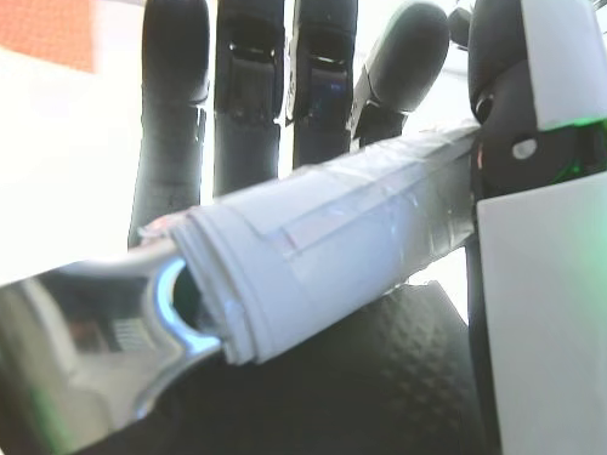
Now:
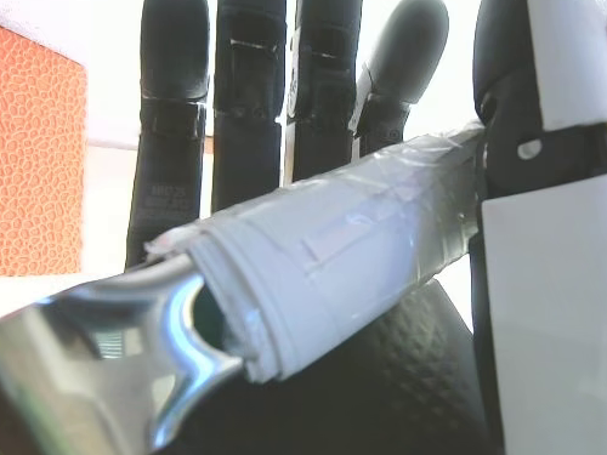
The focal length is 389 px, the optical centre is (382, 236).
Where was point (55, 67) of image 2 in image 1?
out of view
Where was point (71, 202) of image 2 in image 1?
[81, 1]
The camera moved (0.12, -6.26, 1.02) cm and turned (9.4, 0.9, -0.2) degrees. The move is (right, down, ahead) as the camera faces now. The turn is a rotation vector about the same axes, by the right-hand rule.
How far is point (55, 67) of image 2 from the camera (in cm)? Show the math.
Match in image 1: out of view, so can't triangulate
Depth ≈ 15.7 cm
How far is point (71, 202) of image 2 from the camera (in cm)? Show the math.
Match in image 1: (81, 1)
Lens distortion: too large to triangulate
Depth ≈ 16.6 cm
